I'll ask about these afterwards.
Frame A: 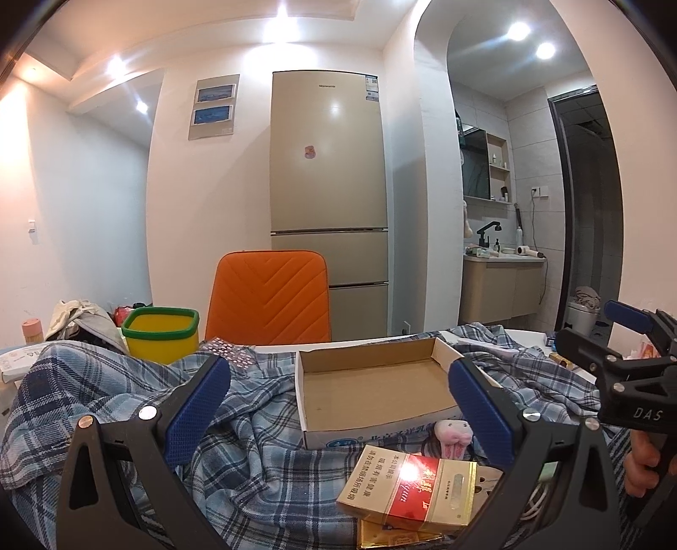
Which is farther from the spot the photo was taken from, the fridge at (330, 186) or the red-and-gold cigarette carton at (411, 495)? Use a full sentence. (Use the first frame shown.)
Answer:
Depth comparison of the fridge at (330, 186) and the red-and-gold cigarette carton at (411, 495): the farther is the fridge.
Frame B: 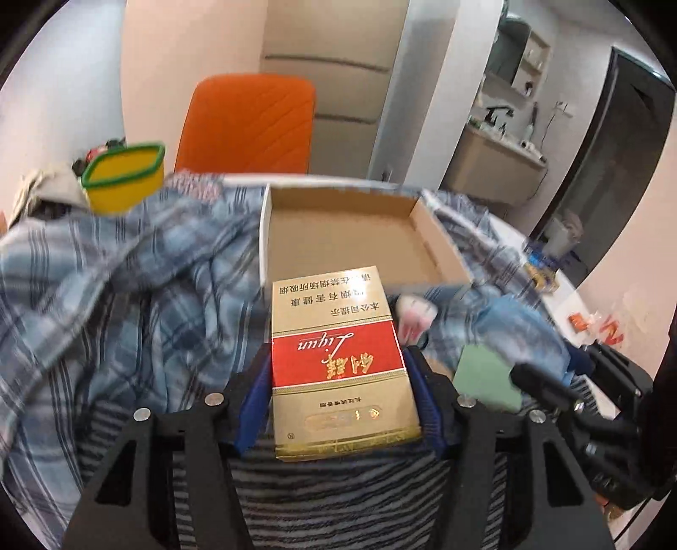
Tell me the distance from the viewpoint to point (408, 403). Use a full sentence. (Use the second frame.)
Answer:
The z-distance from the camera to point (408, 403) is 9 cm.
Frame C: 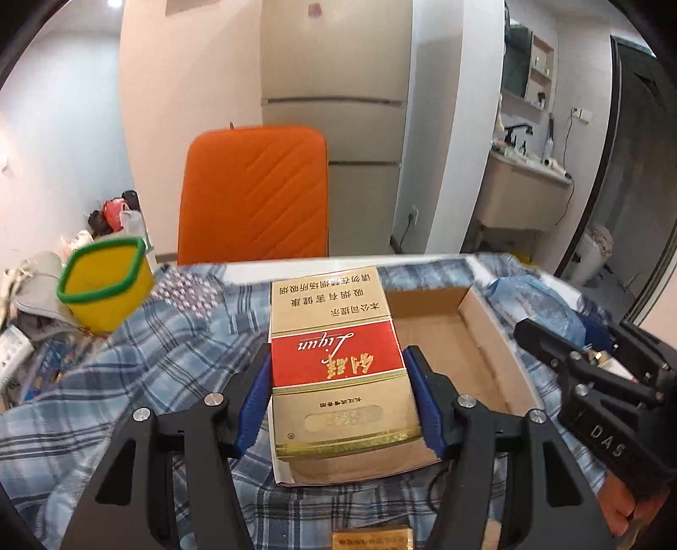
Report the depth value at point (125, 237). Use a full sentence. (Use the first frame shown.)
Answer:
Point (125, 237) lies at roughly 235 cm from the camera.
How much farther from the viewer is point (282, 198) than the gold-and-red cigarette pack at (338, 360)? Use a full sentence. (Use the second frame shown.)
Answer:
From the camera, point (282, 198) is more distant than the gold-and-red cigarette pack at (338, 360) by 25 cm.
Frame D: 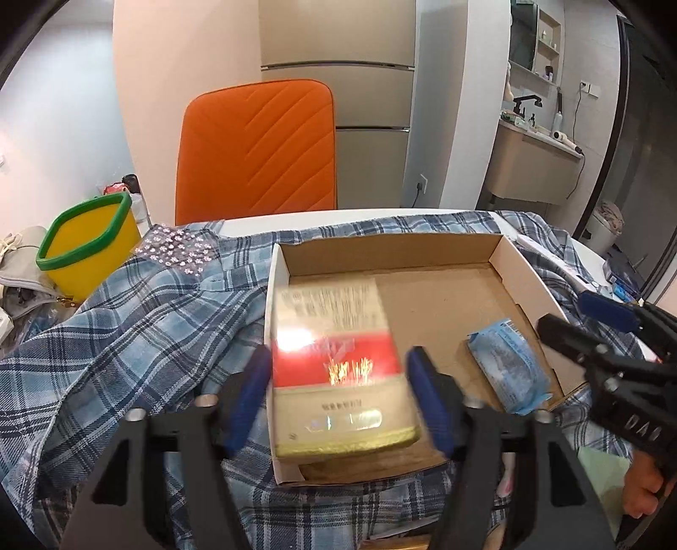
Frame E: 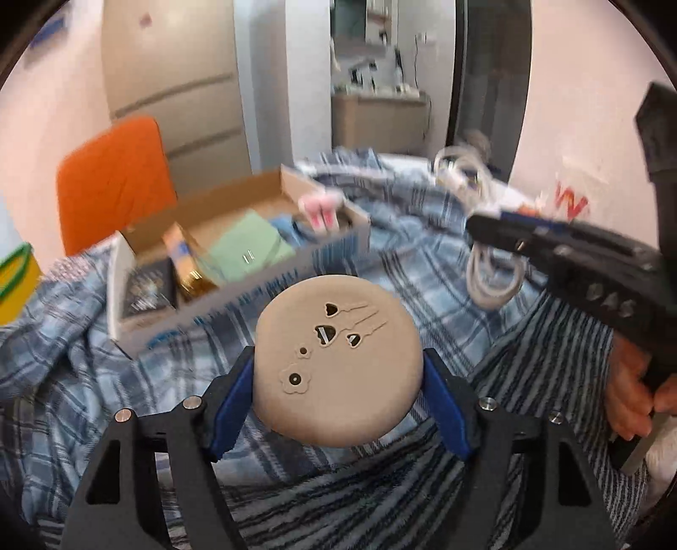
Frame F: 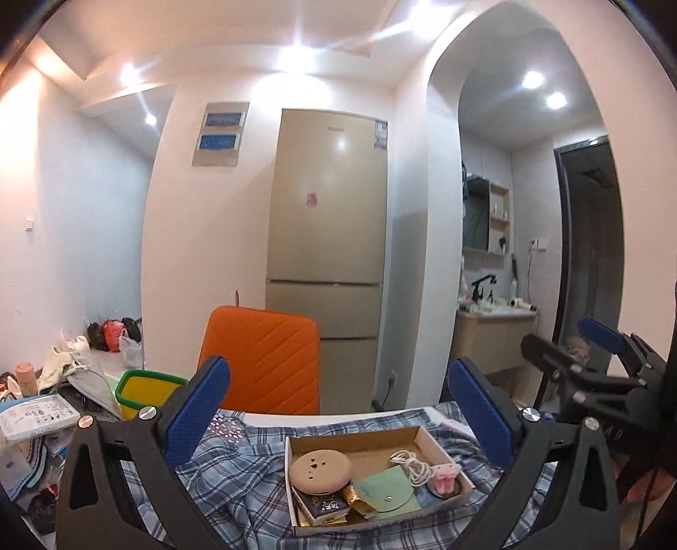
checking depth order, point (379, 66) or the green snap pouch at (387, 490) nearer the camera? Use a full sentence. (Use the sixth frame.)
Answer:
For point (379, 66) versus the green snap pouch at (387, 490), closer to the camera is the green snap pouch at (387, 490).
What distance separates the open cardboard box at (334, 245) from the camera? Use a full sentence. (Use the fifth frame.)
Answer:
The open cardboard box at (334, 245) lies at roughly 22 cm from the camera.
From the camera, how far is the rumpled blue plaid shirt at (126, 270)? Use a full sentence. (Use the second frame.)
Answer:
The image puts the rumpled blue plaid shirt at (126, 270) at a depth of 16 cm.
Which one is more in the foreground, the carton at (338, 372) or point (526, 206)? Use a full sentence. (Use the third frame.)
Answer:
Between point (526, 206) and the carton at (338, 372), the nearer to the camera turns out to be the carton at (338, 372).
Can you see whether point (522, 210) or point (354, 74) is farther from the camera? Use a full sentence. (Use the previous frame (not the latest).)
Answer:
From the camera's viewpoint, the farther of point (522, 210) and point (354, 74) is point (354, 74).
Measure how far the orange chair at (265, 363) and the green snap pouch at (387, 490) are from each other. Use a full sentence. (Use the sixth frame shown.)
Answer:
distance from the orange chair at (265, 363) to the green snap pouch at (387, 490) is roughly 48 cm
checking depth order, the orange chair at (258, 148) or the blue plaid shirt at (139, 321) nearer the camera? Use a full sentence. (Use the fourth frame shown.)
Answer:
Depth-wise, of the orange chair at (258, 148) and the blue plaid shirt at (139, 321), the nearer is the blue plaid shirt.
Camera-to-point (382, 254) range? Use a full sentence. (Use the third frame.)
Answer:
Point (382, 254) lies at roughly 120 cm from the camera.
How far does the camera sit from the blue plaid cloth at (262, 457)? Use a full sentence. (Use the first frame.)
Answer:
Seen from the camera, the blue plaid cloth at (262, 457) lies at a depth of 20 cm.
